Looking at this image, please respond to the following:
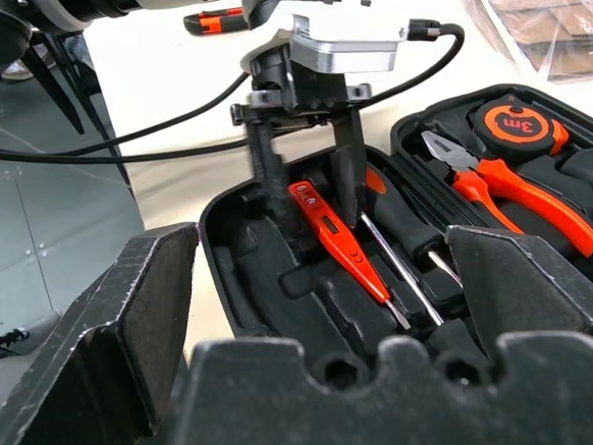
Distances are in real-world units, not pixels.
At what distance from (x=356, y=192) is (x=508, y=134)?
12.7cm

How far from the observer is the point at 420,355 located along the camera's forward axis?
0.050 m

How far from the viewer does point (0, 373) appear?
356 millimetres

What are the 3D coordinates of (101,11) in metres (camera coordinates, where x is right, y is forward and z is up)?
(-0.116, 0.240, 0.126)

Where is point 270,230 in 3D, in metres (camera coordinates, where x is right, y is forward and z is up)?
(-0.017, 0.266, -0.005)

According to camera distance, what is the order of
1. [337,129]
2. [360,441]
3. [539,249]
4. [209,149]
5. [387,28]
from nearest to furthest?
1. [360,441]
2. [539,249]
3. [387,28]
4. [337,129]
5. [209,149]

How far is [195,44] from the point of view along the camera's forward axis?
1.519ft

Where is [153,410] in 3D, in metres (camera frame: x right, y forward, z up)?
(-0.023, 0.066, -0.031)

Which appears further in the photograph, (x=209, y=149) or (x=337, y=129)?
(x=209, y=149)

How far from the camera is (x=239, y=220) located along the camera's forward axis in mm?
270

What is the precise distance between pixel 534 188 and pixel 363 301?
0.131 m

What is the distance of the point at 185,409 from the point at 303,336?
0.599 feet

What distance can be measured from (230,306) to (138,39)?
1.349 feet

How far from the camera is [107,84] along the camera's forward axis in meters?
0.420

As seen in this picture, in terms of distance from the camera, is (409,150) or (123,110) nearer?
(409,150)

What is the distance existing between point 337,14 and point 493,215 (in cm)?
14.9

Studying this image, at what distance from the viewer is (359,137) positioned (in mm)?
236

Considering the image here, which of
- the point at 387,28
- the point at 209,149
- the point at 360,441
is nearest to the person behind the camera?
the point at 360,441

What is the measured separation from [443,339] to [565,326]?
145 mm

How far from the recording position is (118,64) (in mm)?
448

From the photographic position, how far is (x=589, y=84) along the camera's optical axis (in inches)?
13.84

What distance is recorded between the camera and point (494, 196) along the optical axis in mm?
260

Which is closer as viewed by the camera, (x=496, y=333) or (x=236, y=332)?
(x=496, y=333)
